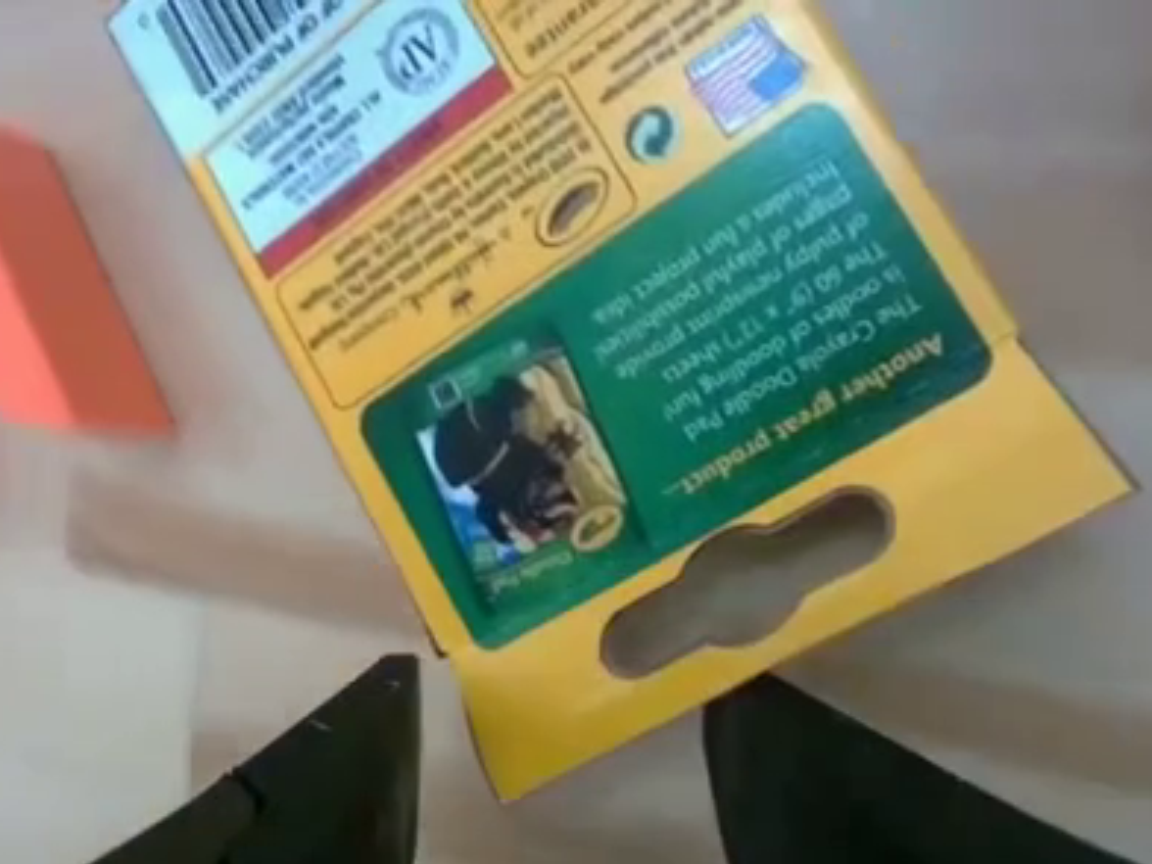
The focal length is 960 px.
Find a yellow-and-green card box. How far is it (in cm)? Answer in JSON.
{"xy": [633, 307], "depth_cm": 10.1}
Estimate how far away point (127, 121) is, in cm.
13.8
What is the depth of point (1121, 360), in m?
0.10
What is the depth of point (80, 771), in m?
0.15
